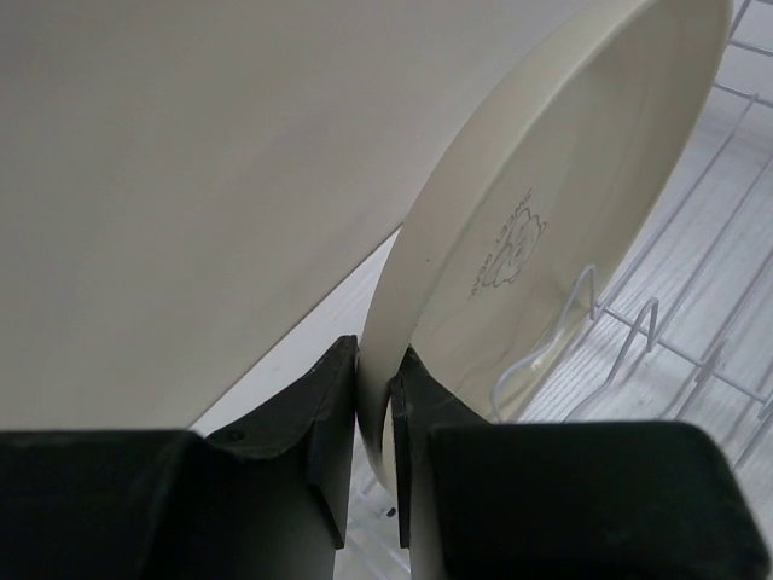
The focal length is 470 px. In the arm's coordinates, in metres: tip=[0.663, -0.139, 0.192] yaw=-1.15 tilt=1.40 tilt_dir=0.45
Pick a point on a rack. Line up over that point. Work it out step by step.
Rack: pixel (674, 343)
Going straight down, the gripper lands at: (433, 447)
Gap right in the image ≈ 0.149 m
Gap up in the image ≈ 0.053 m
Image right, in the arm's axes = (cos(yaw), sin(yaw)) = (cos(-1.15), sin(-1.15)) = (0.408, -0.913)
Image up, in the arm's axes = (-sin(yaw), cos(yaw)) = (0.913, 0.408)
Move = gap right × image right + gap up × image up = 0.149 × (0.408, -0.913) + 0.053 × (0.913, 0.408) = (0.109, -0.114) m
Goal = tip + move = (0.663, -0.139) + (0.109, -0.114) = (0.772, -0.253) m
Length of the move = √(0.109² + (-0.114)²) = 0.158 m
Lined up already (within 0.02 m)? 0.158 ≥ 0.02, so no
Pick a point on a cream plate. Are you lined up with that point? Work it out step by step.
Cream plate: pixel (546, 186)
Going straight down, the gripper lands at: (433, 447)
Gap right in the image ≈ 0.061 m
Gap up in the image ≈ 0.051 m
Image right, in the arm's axes = (cos(yaw), sin(yaw)) = (cos(-1.15), sin(-1.15)) = (0.408, -0.913)
Image up, in the arm's axes = (-sin(yaw), cos(yaw)) = (0.913, 0.408)
Move = gap right × image right + gap up × image up = 0.061 × (0.408, -0.913) + 0.051 × (0.913, 0.408) = (0.071, -0.035) m
Goal = tip + move = (0.663, -0.139) + (0.071, -0.035) = (0.734, -0.174) m
Length of the move = √(0.071² + (-0.035)²) = 0.079 m
Lined up (within 0.02 m)? 0.079 ≥ 0.02, so no
